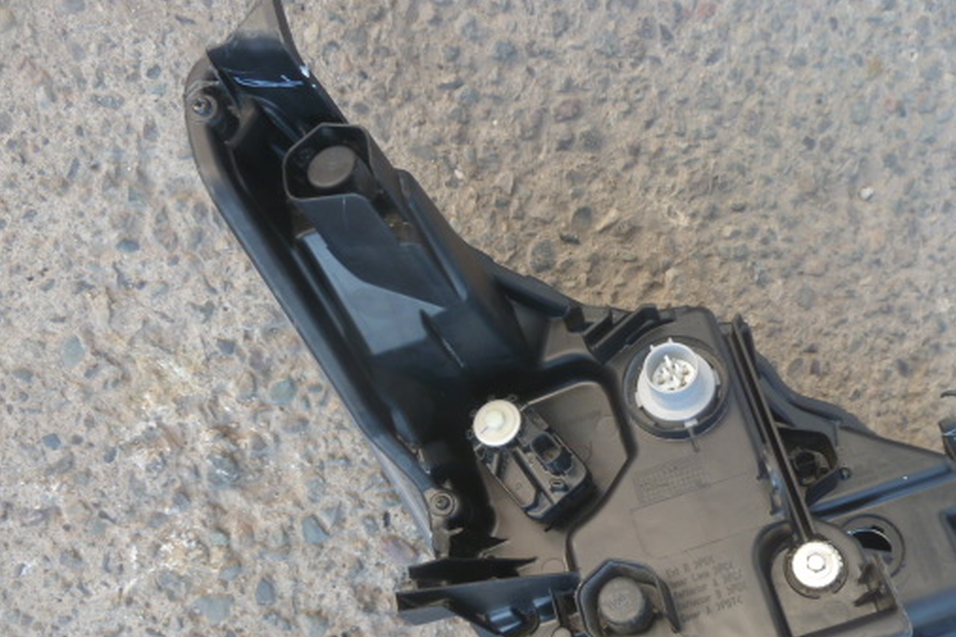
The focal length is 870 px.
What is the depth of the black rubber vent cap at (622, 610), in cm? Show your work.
Edges: (624, 577), (624, 636)
Actual span ≈ 3.9 cm
Span in the image = 636 - 577 = 59 px
Depth = focal length · actual span / span in the image = 870 · 3.9 / 59 = 57.5 cm
